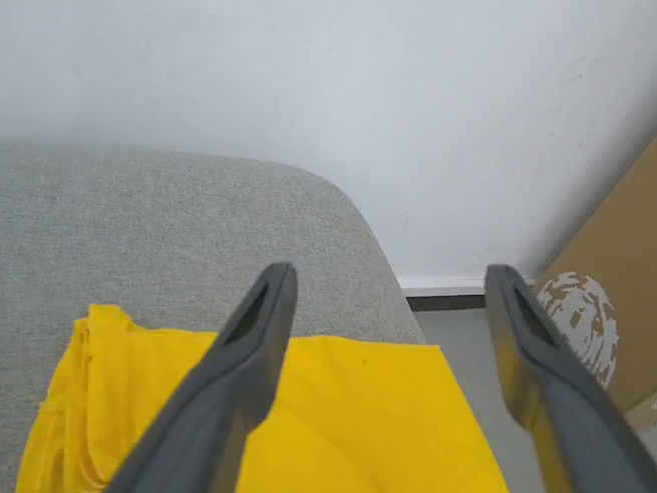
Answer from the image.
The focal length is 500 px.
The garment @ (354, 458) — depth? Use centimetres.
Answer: 22.1
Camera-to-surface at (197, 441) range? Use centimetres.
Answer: 7.3
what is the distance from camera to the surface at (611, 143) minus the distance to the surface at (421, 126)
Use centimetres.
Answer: 11.4
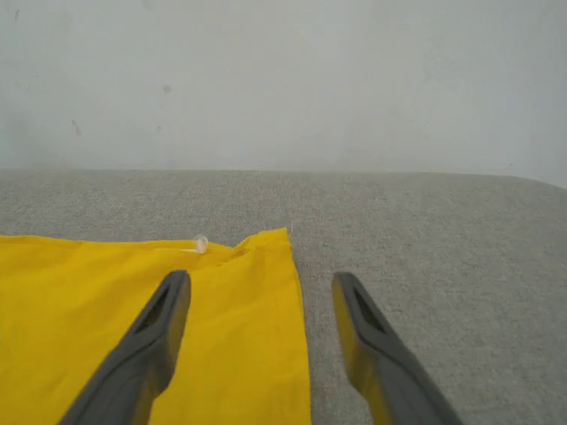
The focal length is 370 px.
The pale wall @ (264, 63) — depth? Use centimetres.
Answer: 43.0
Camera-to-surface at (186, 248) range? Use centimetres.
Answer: 22.7
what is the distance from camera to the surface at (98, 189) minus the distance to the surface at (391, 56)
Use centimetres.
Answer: -11.5
